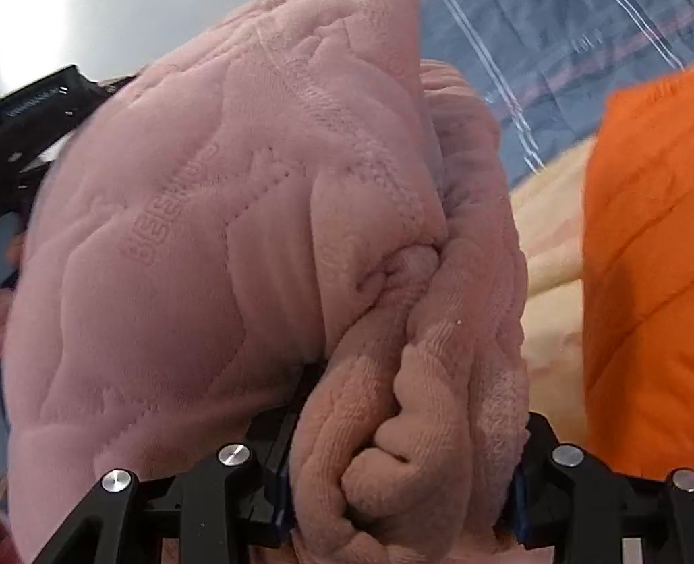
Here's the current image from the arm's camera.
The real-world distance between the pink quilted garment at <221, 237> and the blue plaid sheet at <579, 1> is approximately 836 mm.
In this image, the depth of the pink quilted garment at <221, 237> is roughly 92 mm.
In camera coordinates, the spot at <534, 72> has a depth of 644 mm.
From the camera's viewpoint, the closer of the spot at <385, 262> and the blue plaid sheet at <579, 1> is the spot at <385, 262>.
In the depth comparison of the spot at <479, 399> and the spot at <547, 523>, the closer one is the spot at <547, 523>.
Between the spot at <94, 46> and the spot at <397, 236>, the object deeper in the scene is the spot at <94, 46>.
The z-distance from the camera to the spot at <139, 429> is 98 mm.
